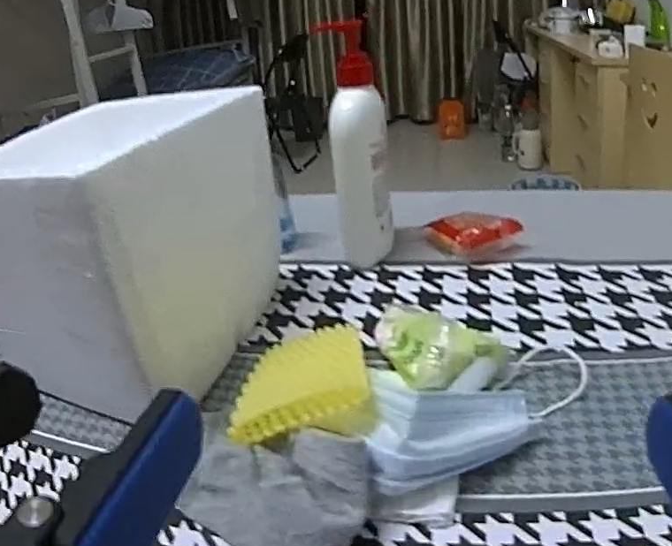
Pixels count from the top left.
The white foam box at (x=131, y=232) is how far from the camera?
roughly 25.8 cm
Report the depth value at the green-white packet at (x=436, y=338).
roughly 29.8 cm
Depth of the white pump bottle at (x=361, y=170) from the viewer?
roughly 41.2 cm
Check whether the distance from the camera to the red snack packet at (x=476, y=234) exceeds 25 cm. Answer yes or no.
yes
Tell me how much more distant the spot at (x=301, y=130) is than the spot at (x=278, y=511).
roughly 327.7 cm
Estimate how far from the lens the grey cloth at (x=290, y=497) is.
roughly 22.0 cm
